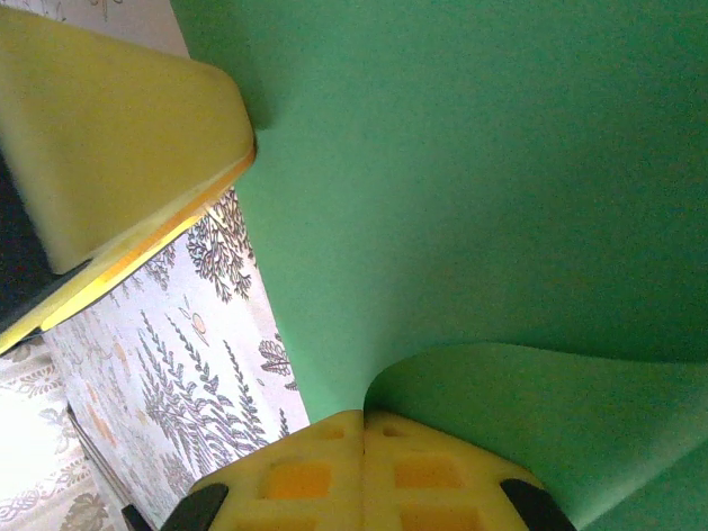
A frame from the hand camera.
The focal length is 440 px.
Question: How much is the distance from the sheet at (467, 198) to point (197, 369)? Measure in m. No need to be exact. Leave out the unit.
Answer: 0.13

Question: Can you tell if the sheet at (467, 198) is more than 0.082 m away from the camera? Write 1 for yes and 0 for no.
Answer: 0

Question: Check if point (456, 236) is closer to camera than point (23, 402). Write 1 for yes and 0 for no.
Answer: 1

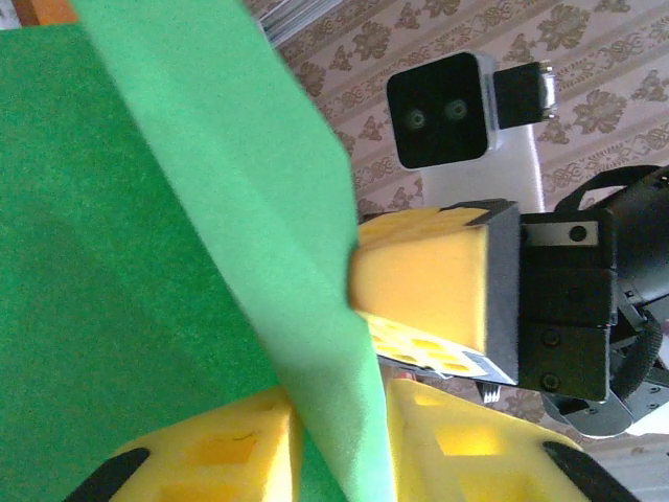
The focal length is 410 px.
Question: How much is the distance from the paper at (262, 241) to point (341, 25)? Measure in m. No need to be exact. Leave out the unit.
Answer: 0.77

Question: Can you tell if point (397, 407) is more than 0.04 m away from the camera? Write 1 for yes and 0 for no.
Answer: 1

Question: Check if the paper at (262, 241) is closer to camera than point (561, 410). Write 1 for yes and 0 for no.
Answer: 1

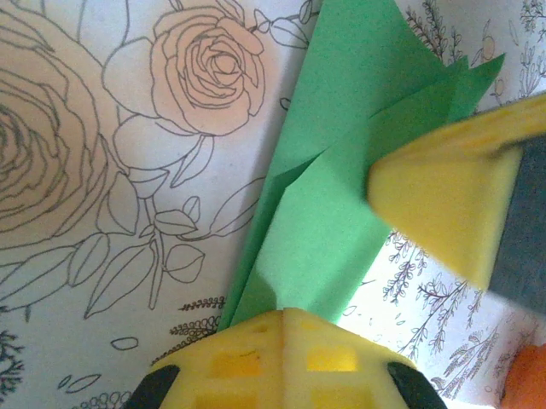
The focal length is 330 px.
Question: How much is the distance from the paper at (341, 119) to point (278, 376)? Measure in m. No need to be exact. Leave out the unit.
Answer: 0.07

Question: Can you tell if the paper at (341, 119) is more than 0.17 m away from the camera? Write 1 for yes and 0 for no.
Answer: 0

Question: Check if point (358, 30) is closer to camera than point (75, 373). Write 1 for yes and 0 for no.
Answer: 0

